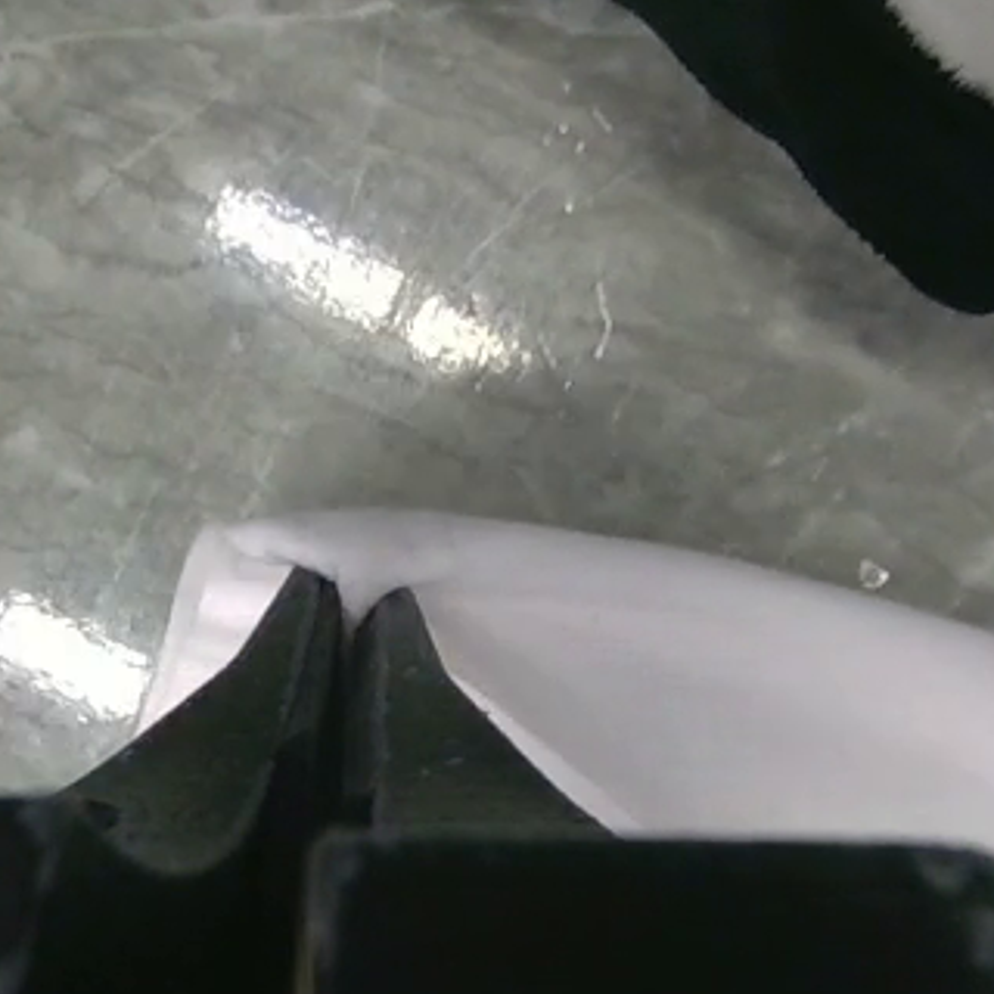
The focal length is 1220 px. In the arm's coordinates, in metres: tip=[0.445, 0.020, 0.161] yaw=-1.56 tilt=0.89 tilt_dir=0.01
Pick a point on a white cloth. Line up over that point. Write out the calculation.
White cloth: at (694, 694)
Going straight down, the gripper lands at: (391, 533)
Gap right in the picture ~ 0.060 m
Gap up in the picture ~ -0.027 m
Picture right, in the arm's axes = (cos(yaw), sin(yaw)) = (cos(-1.56), sin(-1.56)) = (0.011, -1.000)
Picture up, in the arm's axes = (-sin(yaw), cos(yaw)) = (1.000, 0.011)
Move = gap right * picture right + gap up * picture up = 0.060 * (0.011, -1.000) + (-0.027) * (1.000, 0.011) = (-0.026, -0.060) m
Target = tip + move = (0.445, 0.020) + (-0.026, -0.060) = (0.419, -0.040) m
Length of the move = sqrt((-0.026)**2 + (-0.060)**2) = 0.065 m
Already lined up (within 0.02 m)? 0.065 >= 0.02, so no
